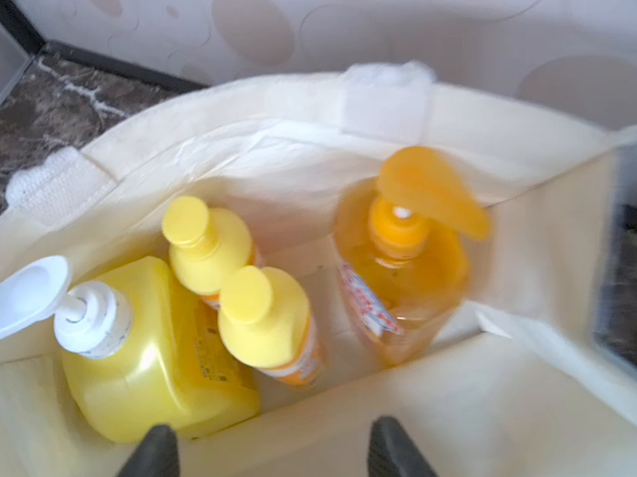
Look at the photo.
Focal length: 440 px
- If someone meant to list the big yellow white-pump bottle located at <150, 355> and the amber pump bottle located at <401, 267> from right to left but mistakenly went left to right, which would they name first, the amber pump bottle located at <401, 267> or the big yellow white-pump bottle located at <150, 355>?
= the big yellow white-pump bottle
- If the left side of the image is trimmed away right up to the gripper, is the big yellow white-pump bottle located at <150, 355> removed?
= yes
